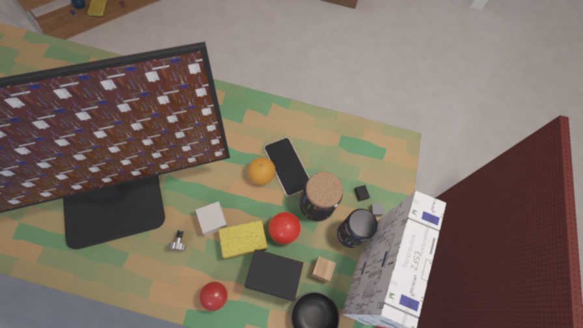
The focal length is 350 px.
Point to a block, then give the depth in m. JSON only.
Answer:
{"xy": [362, 193], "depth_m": 0.878}

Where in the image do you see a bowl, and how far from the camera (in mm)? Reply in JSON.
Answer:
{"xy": [315, 312], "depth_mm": 776}

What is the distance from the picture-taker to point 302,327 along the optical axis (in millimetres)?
761

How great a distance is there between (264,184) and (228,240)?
0.160 metres

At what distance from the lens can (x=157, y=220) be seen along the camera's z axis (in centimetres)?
82.2

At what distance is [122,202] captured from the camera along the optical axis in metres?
0.833

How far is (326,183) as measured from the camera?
76.5 cm

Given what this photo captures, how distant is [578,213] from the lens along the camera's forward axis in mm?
1611

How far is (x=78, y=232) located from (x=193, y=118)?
0.446 metres

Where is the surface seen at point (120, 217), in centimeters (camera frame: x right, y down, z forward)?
(-40.0, 12.6, 81.9)

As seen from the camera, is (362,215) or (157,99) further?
(362,215)

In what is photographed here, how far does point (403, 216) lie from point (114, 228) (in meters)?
0.638

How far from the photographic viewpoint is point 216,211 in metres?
0.814

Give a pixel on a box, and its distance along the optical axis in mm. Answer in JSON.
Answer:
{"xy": [274, 274], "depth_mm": 739}

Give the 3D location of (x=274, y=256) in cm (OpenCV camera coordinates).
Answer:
(-3.6, 20.0, 75.4)

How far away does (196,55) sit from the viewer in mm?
462

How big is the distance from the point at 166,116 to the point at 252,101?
437mm

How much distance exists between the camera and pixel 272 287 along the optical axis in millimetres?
729

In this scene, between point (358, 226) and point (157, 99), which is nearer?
point (157, 99)

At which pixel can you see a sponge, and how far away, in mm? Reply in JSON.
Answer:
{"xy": [242, 239], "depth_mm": 793}

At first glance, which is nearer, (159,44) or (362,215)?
(362,215)
